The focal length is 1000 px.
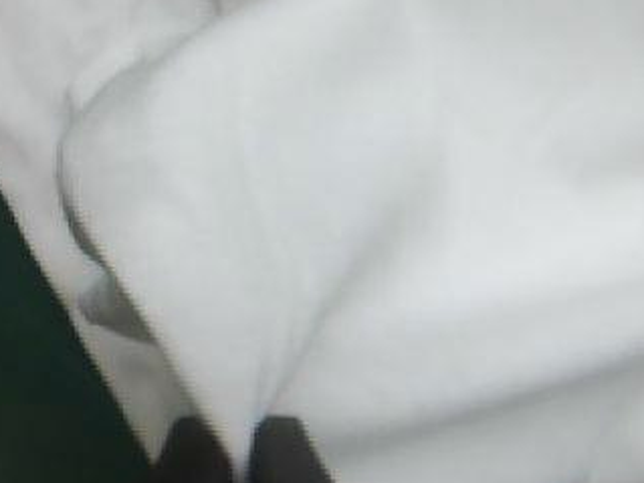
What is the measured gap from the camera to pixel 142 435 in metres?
0.238

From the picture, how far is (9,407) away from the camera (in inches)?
9.54

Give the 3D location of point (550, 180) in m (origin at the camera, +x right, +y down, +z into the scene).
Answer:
(0.052, -0.014, 0.233)

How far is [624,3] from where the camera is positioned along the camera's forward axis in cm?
23.4

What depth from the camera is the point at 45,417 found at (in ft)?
0.795

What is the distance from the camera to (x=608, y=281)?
22.8 cm

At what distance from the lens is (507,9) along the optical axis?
0.229 meters

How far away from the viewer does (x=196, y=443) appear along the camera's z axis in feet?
0.350

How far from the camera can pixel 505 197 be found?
22.9 cm

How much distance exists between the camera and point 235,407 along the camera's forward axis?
117mm

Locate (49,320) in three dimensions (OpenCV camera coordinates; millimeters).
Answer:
(-68, 20, 243)

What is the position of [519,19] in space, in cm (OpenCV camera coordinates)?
(4.4, -5.0, 23.0)
